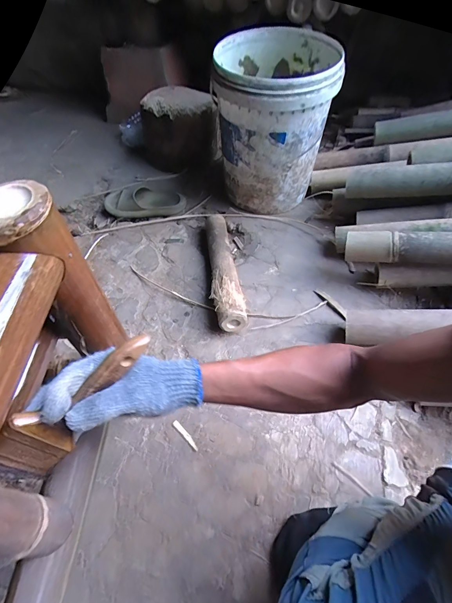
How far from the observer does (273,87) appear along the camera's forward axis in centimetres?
63.2

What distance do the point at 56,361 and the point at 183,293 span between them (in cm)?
35.6

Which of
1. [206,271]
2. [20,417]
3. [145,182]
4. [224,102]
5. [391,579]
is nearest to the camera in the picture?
[391,579]

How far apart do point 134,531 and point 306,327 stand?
520 mm

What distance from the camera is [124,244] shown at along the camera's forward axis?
2.972ft

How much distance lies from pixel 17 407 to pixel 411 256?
763mm

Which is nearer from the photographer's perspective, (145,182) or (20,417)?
(20,417)

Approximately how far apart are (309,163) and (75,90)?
1.136m

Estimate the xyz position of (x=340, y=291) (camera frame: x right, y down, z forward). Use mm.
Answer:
(291, -26, 790)

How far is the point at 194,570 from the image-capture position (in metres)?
0.489

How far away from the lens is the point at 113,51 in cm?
107.8

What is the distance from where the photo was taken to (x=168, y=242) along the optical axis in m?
0.913

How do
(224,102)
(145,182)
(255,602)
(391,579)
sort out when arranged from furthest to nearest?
(145,182) > (224,102) > (255,602) > (391,579)

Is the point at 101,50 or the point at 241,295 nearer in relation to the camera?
the point at 241,295

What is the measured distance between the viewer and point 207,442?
598 millimetres

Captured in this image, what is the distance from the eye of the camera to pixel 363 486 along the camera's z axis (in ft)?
1.818

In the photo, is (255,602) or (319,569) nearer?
(319,569)

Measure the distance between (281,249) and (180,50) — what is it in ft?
2.770

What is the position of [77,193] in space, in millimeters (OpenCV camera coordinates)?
(-488, -355, 1022)

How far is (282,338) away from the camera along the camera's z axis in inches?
28.75

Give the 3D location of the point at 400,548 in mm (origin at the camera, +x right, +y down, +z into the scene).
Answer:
(140, 198, 250)

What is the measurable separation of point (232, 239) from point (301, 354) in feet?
2.003

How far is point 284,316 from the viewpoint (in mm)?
746
